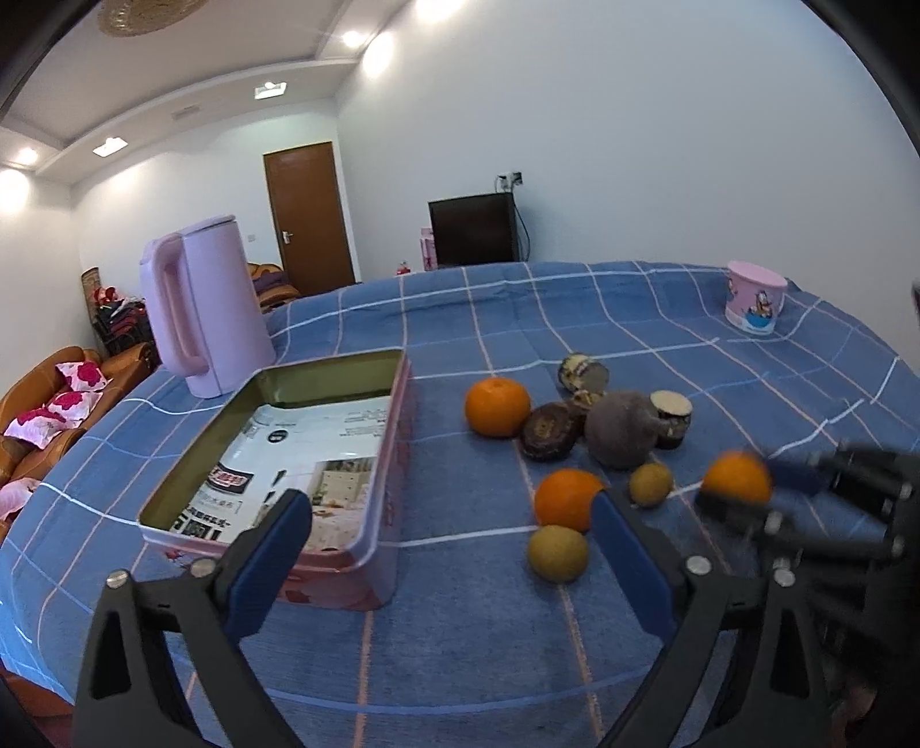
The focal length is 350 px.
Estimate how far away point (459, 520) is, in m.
0.183
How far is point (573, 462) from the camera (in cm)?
20.7
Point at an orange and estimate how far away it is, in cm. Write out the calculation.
Pixel: (496, 408)
Opposite edges: (464, 407), (530, 407)
Apparent size = 530 - 464 = 66 px
Actual size ≈ 4.4 cm
Depth = focal length · actual size / apparent size = 350 · 4.4 / 66 = 23.3 cm
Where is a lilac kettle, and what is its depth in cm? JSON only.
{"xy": [212, 339], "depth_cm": 34.2}
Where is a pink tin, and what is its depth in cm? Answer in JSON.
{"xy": [356, 577], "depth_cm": 12.4}
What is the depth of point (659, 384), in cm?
27.2
